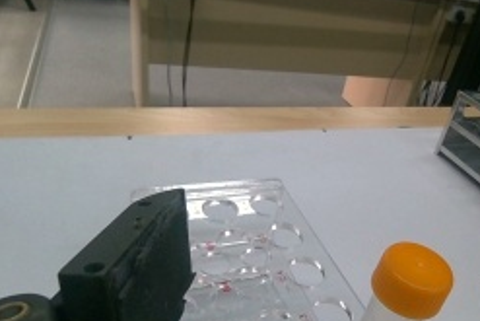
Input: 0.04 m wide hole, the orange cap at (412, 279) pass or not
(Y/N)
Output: Y
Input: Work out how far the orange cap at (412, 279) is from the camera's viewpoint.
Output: 0.114 m
